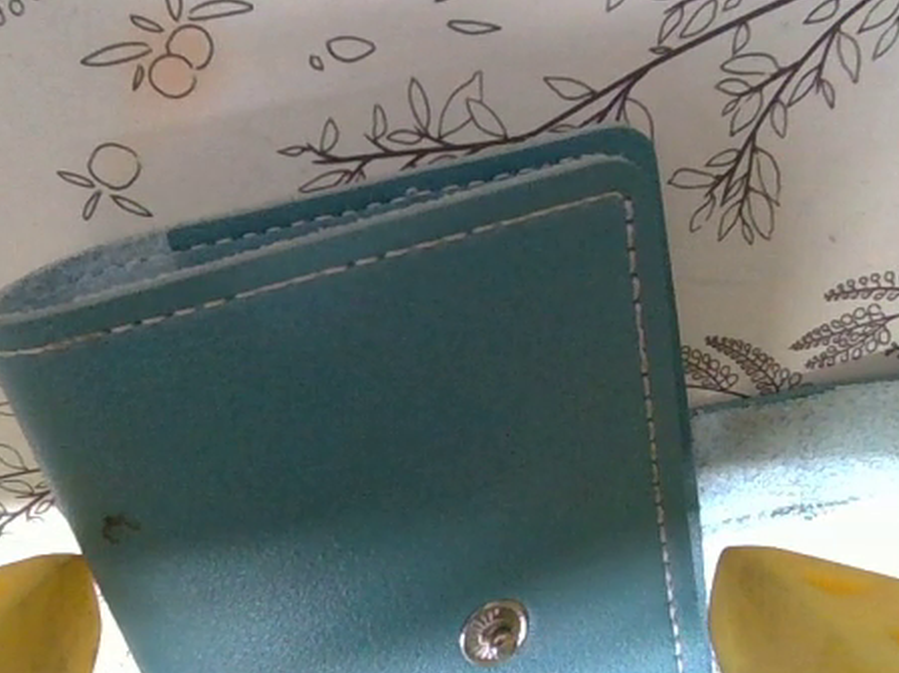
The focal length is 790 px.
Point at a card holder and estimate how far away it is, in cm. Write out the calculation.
Location: (363, 398)
Opposite edges: (73, 531), (693, 449)
Size in the image = √((693 - 73)² + (531 - 449)²) = 625 px
Physical size ≈ 7.0 cm
Distance = focal length × physical size / size in the image = 790 × 7.0 / 625 = 8.8 cm
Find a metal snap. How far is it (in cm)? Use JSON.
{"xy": [493, 629], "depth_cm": 9.4}
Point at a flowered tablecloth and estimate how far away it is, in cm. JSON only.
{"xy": [342, 17], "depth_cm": 8.8}
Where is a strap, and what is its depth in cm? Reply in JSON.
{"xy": [865, 428], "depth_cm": 10.9}
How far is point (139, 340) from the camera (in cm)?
7.5
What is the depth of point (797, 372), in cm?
10.6
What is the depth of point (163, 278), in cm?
7.5
